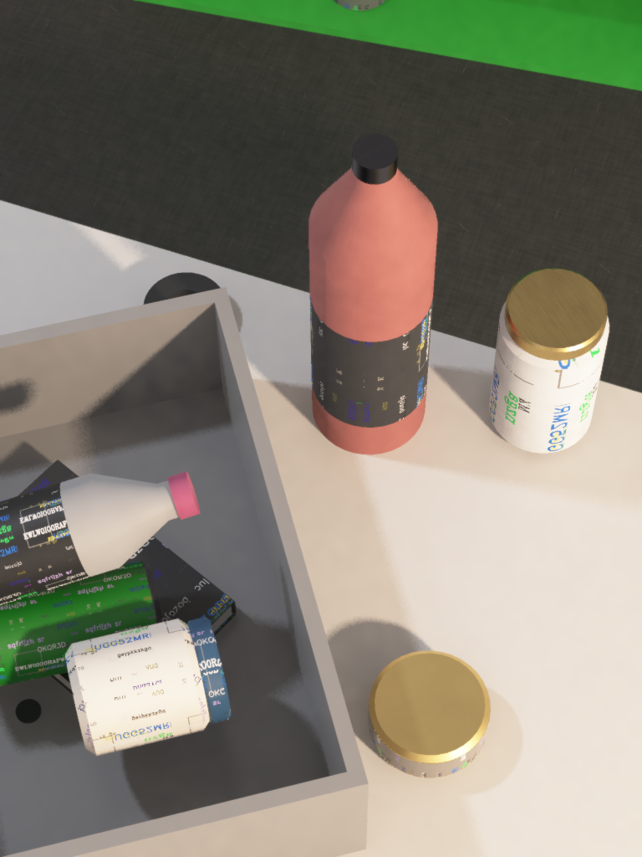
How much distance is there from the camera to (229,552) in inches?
60.14

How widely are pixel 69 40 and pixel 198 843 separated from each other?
1794mm

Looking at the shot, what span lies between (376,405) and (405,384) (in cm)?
2.8

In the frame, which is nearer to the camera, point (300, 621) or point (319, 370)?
point (300, 621)

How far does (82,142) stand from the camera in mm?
2798

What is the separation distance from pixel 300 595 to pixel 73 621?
159mm

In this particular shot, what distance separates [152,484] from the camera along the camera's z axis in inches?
54.44

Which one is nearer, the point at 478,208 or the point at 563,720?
the point at 563,720

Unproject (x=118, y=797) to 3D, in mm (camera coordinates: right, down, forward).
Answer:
(-141, 257, 1428)

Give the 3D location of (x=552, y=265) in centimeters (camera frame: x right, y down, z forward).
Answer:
(30.2, -21.3, 268.5)

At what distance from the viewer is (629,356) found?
2.610 m

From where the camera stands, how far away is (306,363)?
161.8 cm

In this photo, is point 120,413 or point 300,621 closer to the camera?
point 300,621

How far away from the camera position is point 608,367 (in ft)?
8.536

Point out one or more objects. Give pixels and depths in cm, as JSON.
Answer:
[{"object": "jar", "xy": [548, 360], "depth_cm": 146.7}]

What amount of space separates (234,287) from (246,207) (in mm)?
1097

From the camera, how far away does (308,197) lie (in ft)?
9.012

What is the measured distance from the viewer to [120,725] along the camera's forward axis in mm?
1351
